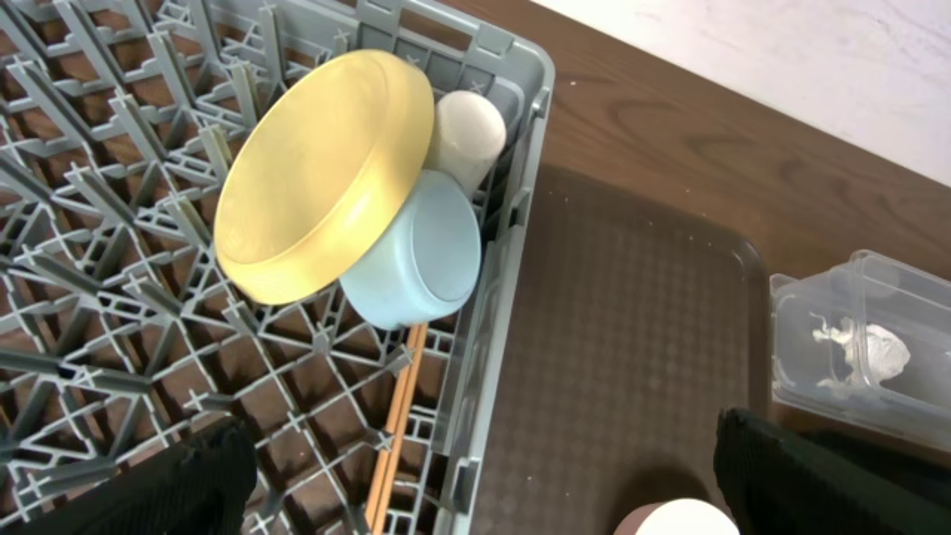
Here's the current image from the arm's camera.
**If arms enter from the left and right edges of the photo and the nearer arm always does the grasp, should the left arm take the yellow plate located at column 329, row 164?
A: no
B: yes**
B

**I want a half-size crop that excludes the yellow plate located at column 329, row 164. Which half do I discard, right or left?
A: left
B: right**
A

